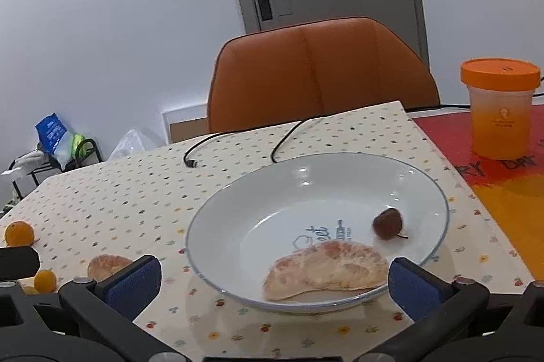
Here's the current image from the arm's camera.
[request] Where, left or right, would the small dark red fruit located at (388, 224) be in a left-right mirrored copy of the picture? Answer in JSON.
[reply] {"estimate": "left"}
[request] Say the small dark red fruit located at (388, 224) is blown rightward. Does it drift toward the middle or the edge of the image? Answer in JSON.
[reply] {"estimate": "the edge"}
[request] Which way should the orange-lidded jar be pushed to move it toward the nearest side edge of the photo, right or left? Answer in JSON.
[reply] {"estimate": "right"}
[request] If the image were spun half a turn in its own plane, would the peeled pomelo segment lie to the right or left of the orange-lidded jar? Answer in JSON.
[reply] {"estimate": "right"}
